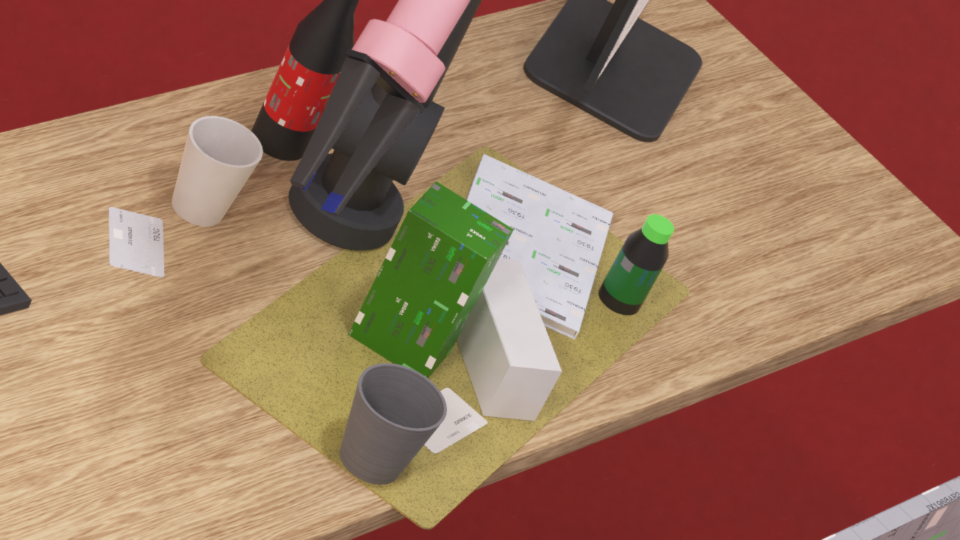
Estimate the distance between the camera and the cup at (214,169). 3.06 metres
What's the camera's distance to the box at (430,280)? 3.00 metres
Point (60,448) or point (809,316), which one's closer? Point (60,448)
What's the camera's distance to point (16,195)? 3.04 metres
